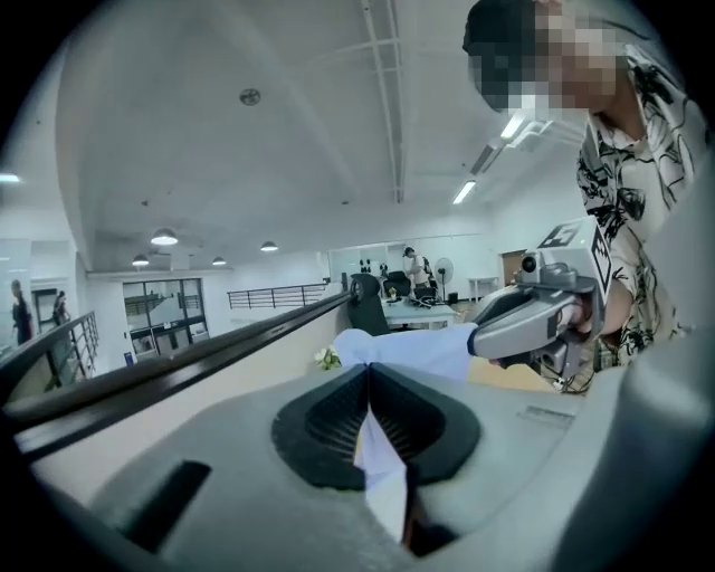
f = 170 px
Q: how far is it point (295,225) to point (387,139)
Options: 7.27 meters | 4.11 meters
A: 4.11 meters
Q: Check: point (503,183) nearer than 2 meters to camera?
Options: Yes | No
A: No
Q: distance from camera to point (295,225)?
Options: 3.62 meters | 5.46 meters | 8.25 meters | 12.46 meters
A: 5.46 meters
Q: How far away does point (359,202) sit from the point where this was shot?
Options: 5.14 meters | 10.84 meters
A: 5.14 meters
